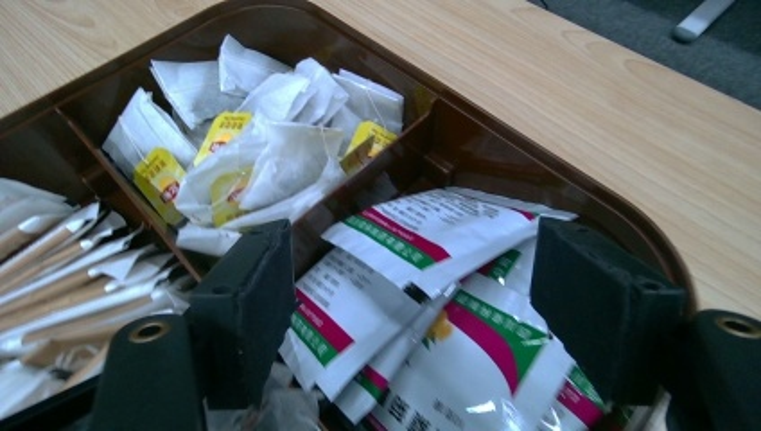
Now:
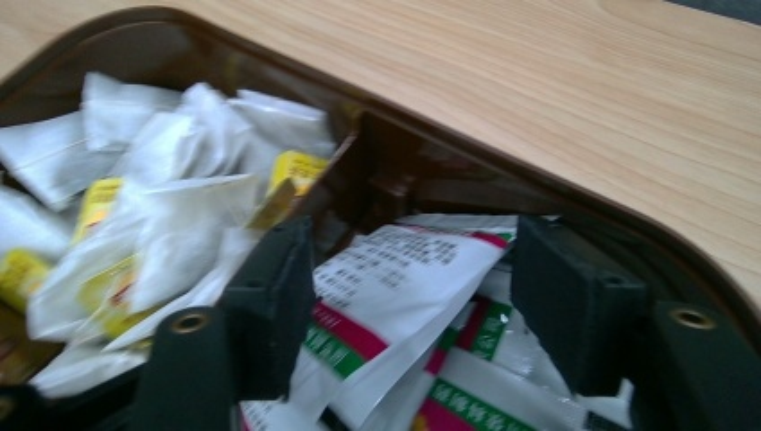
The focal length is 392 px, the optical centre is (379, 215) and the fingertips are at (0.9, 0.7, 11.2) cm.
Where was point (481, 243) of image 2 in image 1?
[517, 214]
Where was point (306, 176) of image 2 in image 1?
[378, 143]
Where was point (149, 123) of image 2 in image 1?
[267, 79]
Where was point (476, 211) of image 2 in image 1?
[509, 195]
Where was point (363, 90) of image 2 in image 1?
[441, 84]
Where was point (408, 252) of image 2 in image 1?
[462, 208]
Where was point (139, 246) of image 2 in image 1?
[258, 161]
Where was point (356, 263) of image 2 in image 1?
[421, 205]
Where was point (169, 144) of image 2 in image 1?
[289, 95]
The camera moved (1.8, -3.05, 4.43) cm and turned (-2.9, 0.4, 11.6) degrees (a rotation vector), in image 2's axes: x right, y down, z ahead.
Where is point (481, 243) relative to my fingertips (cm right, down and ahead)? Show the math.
Match in image 1: (517, 214)
Lens distortion: small
Without the rotation = (517, 214) rotated by (2.9, -0.4, -11.6) degrees = (509, 167)
Parallax in y = 167 − 243 = -76 px
Pixels from centre = 167 − 215 = -48 px
Depth = (focal length × move down − pixels from centre × move ahead) ÷ parallax = (392 × (-3.05) − (-48) × 4.43) ÷ (-76) = (-1195.6 − (-212.64)) ÷ (-76) = -982.96 ÷ (-76) = 12.9 cm
Right of the camera = (x − centre x) × depth ÷ focal length = (481 − 379) × 12.9 ÷ 392 = 3.4 cm
Down from the camera = (y − centre y) × depth ÷ focal length = (243 − 215) × 12.9 ÷ 392 = 0.9 cm
From the fingertips = (right, down, depth) − fingertips = (3.4, 0.9, 12.9) − (0.9, 0.7, 11.2) = (2.5, 0.2, 1.7) cm
Is that point where the fingertips would close? no
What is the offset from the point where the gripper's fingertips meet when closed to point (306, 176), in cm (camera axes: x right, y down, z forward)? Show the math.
Match in image 1: (378, 143)
Lens distortion: small
Without the rotation = (378, 143) rotated by (2.9, -0.4, -11.6) degrees = (359, 124)
Parallax in x = 359 − 306 = 53 px
Pixels from centre = 359 − 379 = -20 px
Depth = (focal length × move right − pixels from centre × move ahead) ÷ parallax = (392 × 1.8 − (-20) × 4.43) ÷ 53 = (705.6 − (-88.6)) ÷ 53 = 794.2 ÷ 53 = 15.0 cm
Right of the camera = (x − centre x) × depth ÷ focal length = (306 − 379) × 15.0 ÷ 392 = -2.8 cm
Down from the camera = (y − centre y) × depth ÷ focal length = (176 − 215) × 15.0 ÷ 392 = -1.5 cm
From the fingertips = (right, down, depth) − fingertips = (-2.8, -1.5, 15.0) − (0.9, 0.7, 11.2) = (-3.7, -2.2, 3.8) cm
Is that point where the fingertips would close? no
